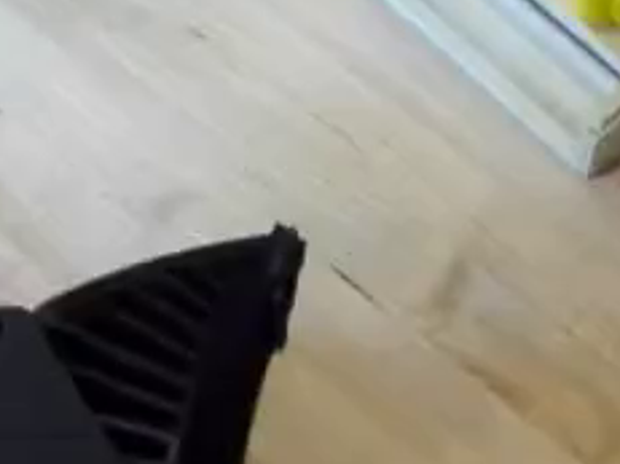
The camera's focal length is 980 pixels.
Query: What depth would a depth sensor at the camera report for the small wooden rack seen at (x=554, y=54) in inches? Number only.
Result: 19.8
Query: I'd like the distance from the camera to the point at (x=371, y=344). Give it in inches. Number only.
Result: 19.3
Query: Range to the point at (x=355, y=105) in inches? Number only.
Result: 21.5
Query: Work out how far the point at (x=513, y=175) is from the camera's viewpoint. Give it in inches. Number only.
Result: 20.3
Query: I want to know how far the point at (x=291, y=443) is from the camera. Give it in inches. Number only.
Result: 18.8
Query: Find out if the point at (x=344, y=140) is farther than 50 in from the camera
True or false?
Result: false
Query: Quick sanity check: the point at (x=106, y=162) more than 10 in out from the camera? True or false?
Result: true
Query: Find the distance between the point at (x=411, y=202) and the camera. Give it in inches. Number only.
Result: 20.4
